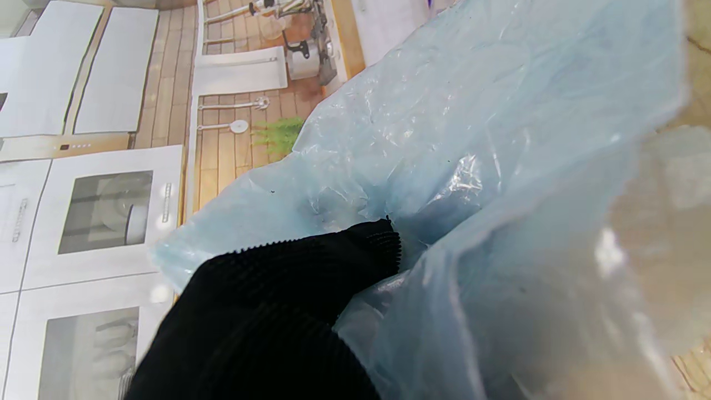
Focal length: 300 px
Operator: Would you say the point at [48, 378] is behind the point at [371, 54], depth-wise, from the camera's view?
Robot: No.
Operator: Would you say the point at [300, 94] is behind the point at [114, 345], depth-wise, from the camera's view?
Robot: Yes.
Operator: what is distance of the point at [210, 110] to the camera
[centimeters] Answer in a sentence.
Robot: Seen from the camera, the point at [210, 110] lies at a depth of 55.3 cm.
